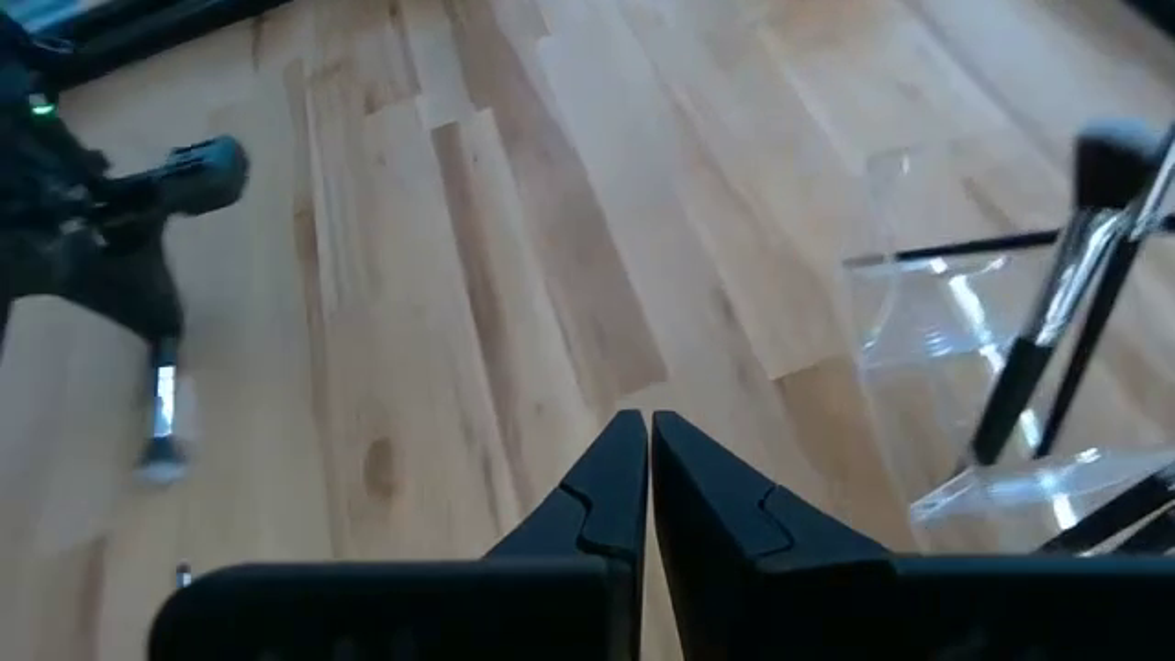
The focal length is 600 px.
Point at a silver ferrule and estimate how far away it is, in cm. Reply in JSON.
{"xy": [1091, 232], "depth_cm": 18.7}
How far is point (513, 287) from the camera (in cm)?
33.4
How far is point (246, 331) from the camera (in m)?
0.357
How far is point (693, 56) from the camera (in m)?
0.384
